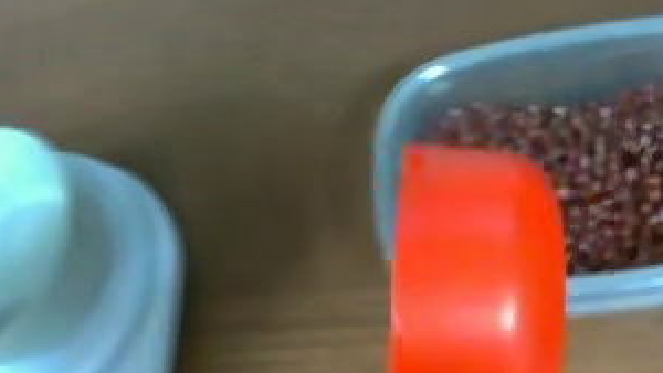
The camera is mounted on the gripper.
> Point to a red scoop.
(x=474, y=299)
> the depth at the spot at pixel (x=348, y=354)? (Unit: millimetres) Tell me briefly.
The spot at pixel (x=348, y=354) sits about 346 millimetres away.
